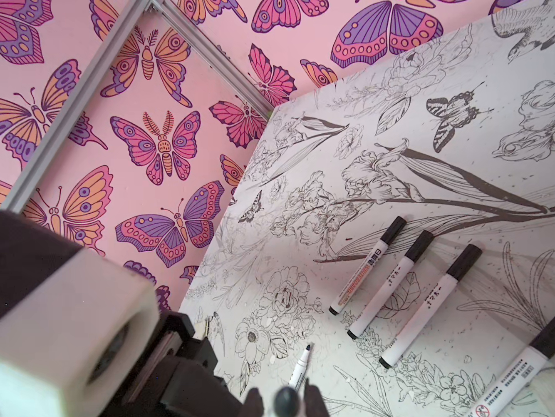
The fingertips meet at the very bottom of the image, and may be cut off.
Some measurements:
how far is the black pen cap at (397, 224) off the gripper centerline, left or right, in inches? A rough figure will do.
Maybe 5 inches to the right.
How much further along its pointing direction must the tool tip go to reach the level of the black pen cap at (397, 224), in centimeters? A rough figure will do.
Roughly 25 centimeters ahead of the tips.
